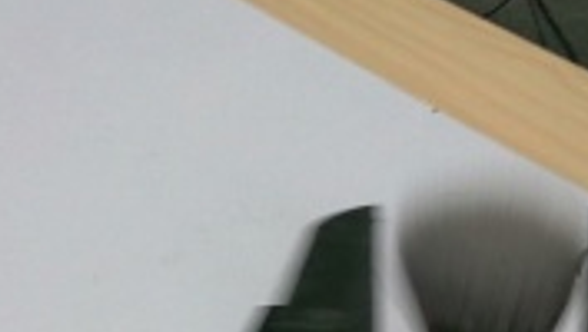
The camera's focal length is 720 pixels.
Pixel x=11, y=244 sits 12.6 inches from the camera.
Looking through the camera, pixel x=28, y=4 is about 17.4 inches away.
Taking pixel x=234, y=270 as the reference, pixel x=101, y=21 is farther away by 5.1 inches.
From the viewpoint of this photo, pixel x=187, y=187 is 13.1 inches away.
